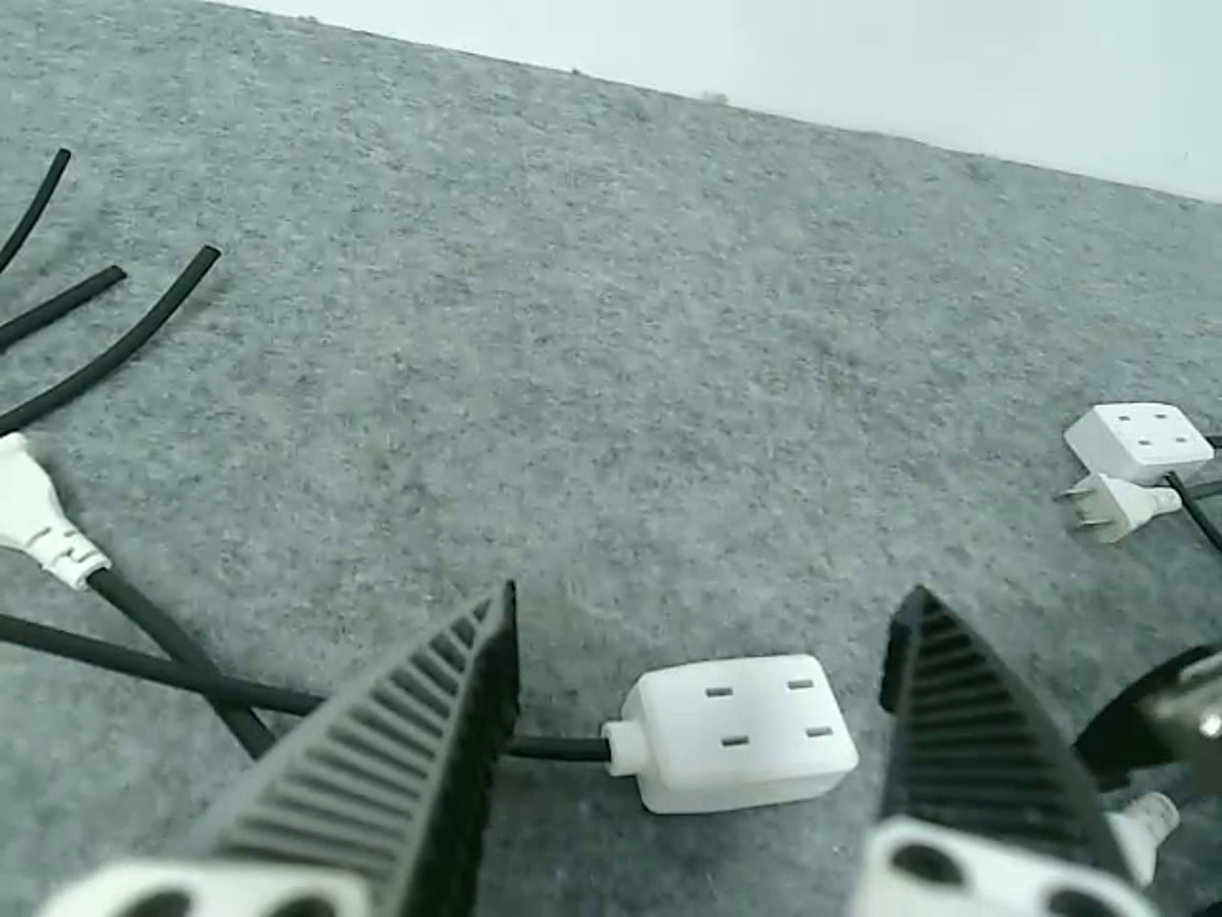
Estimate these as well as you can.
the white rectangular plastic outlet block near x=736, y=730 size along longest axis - 2 inches
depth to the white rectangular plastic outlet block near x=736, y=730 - 8 inches
